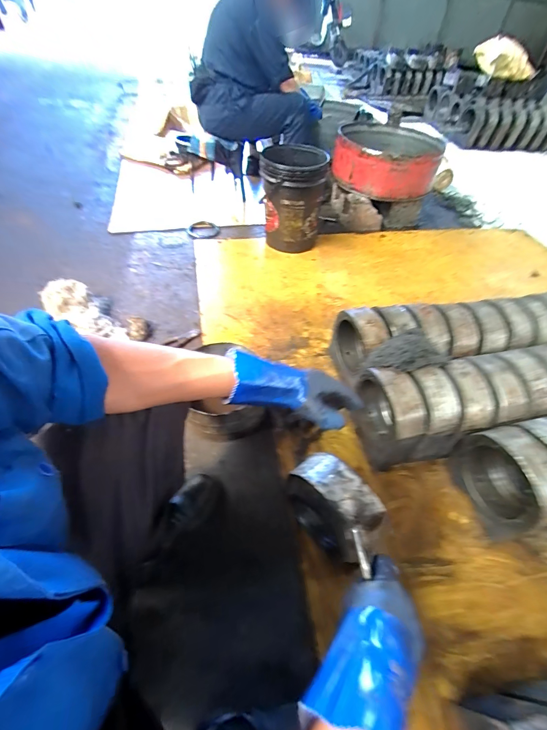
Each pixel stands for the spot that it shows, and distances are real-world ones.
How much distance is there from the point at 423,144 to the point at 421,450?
1.886 metres

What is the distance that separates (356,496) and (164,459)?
1.156ft

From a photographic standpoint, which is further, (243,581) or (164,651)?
(243,581)

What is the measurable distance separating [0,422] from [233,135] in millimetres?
2151

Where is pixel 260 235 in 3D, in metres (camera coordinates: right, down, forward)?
(-0.062, -0.710, 1.811)

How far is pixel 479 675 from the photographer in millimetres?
586

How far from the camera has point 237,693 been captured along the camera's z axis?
22.68 inches

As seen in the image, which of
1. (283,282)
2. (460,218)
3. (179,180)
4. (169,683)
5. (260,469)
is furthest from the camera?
(179,180)

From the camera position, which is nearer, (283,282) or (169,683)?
(169,683)

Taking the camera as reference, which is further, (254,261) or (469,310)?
(254,261)

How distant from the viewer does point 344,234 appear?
1814mm

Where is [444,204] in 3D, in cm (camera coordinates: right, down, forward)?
(123.6, -113.6, 224.8)

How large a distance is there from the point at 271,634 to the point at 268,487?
310 mm

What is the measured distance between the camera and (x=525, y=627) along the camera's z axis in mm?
631

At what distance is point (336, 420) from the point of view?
496 mm

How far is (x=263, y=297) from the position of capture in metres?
1.431

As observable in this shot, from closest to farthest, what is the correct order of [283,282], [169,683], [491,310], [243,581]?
[169,683]
[243,581]
[491,310]
[283,282]

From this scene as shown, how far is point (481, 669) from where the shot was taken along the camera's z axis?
591 mm

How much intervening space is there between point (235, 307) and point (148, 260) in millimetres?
570

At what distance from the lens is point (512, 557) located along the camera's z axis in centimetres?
72.7

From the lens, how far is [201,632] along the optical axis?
639 mm

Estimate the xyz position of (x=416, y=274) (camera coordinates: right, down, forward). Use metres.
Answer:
(0.742, -0.460, 1.606)

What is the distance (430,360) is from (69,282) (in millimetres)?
1304
